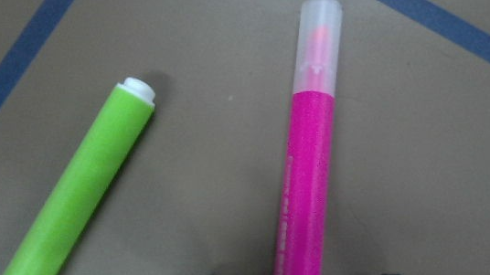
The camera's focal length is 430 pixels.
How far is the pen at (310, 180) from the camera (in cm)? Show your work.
Real span ≈ 1.6 cm
Endpoints: (283, 179), (328, 182)
Span in pixels = √((328 - 283)² + (182 - 179)²) = 45 px
Distance = focal length · real span / span in pixels = 430 · 1.6 / 45 = 15.3 cm
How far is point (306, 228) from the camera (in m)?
0.14
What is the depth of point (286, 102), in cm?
16.3
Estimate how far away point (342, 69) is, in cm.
16.5
